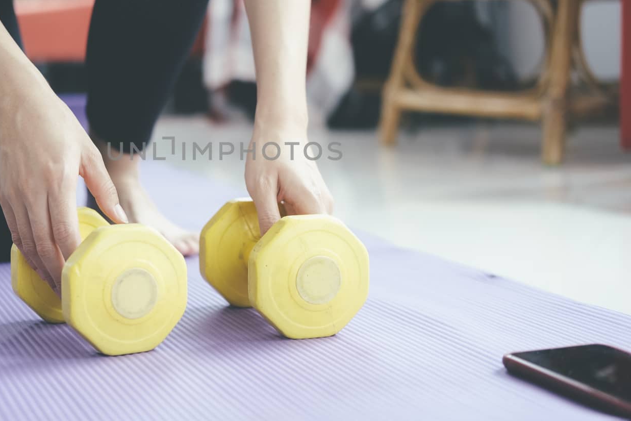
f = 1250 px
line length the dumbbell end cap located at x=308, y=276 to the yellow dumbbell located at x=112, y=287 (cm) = 15.7
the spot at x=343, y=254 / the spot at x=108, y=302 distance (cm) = 19.2
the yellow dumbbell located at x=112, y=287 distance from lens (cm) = 94.0
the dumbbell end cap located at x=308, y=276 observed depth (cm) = 98.4
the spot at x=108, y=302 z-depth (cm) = 94.6
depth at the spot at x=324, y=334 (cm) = 101.3
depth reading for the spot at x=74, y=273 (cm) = 92.5
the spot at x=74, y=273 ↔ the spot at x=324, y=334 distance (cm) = 21.9
